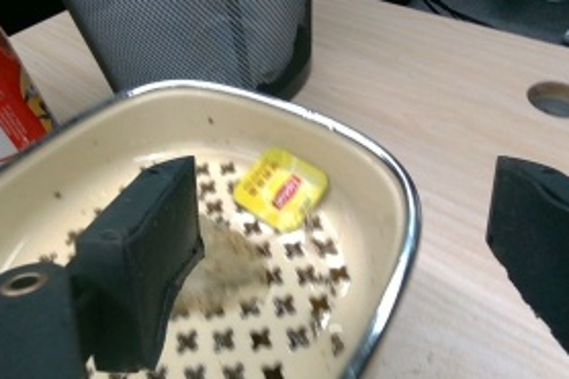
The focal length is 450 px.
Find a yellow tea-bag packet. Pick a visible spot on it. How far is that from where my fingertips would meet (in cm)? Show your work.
Where the fingertips would meet: pixel (339, 187), depth ≈ 11.2 cm
Yellow tea-bag packet: pixel (279, 189), depth ≈ 17.3 cm
Ahead = object depth - fingertip depth = 17.3 - 11.2 = 6.1 cm
Right of the fingertips ≈ -1.8 cm
Down from the fingertips ≈ 0.5 cm
Total distance = sqrt(ahead^2 + right^2 + down^2) = sqrt(6.1^2 + (-1.8)^2 + 0.5^2) = 6.4 cm
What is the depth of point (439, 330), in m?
0.24
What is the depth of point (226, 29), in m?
0.31
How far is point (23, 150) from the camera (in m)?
0.17
